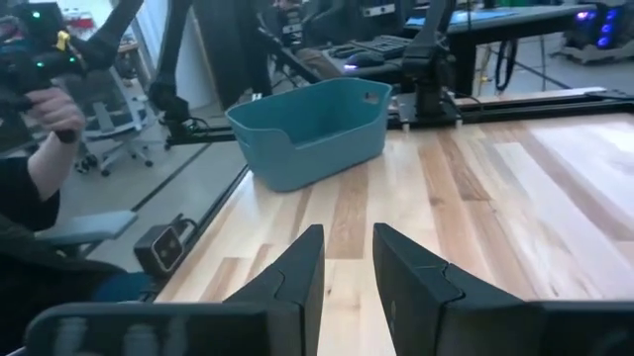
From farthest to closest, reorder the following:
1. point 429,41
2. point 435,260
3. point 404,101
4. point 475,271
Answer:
point 404,101 → point 429,41 → point 475,271 → point 435,260

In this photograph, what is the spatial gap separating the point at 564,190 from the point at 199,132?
2.474 ft

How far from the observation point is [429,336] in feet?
0.213

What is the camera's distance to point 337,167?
0.553 metres

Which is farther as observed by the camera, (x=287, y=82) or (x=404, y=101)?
(x=404, y=101)

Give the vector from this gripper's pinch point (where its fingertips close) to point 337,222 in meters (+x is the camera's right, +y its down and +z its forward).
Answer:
(0.016, 0.041, 0.335)

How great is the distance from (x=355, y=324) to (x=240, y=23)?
61.4 centimetres

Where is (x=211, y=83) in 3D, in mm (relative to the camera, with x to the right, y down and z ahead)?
(-1302, -1176, 3908)

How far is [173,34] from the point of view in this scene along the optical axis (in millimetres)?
715

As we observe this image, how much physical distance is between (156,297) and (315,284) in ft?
1.183

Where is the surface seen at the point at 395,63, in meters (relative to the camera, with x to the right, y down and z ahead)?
(0.239, -0.358, 0.989)

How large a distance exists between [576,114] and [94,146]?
3.600 m

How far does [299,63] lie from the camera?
2.268 ft

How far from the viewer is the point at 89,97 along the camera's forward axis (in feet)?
9.185

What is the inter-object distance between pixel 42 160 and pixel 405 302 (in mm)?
709

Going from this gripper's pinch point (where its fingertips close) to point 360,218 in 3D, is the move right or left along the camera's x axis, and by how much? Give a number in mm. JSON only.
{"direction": "right", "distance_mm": 47}

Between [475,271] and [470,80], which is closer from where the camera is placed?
[475,271]

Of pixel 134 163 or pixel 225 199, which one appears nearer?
pixel 225 199

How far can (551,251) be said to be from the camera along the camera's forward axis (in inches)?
13.61

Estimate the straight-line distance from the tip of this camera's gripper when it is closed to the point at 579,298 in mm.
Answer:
308

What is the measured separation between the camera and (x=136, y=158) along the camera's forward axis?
320.4 centimetres

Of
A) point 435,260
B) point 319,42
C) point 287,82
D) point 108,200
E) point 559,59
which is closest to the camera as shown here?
point 435,260

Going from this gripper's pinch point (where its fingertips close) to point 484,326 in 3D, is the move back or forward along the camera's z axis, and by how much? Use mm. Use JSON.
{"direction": "back", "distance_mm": 62}

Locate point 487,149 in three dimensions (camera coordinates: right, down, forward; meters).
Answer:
(0.302, -0.054, 0.571)

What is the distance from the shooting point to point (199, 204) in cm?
53.7

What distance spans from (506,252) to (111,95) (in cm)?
337.0

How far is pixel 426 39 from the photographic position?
626 mm
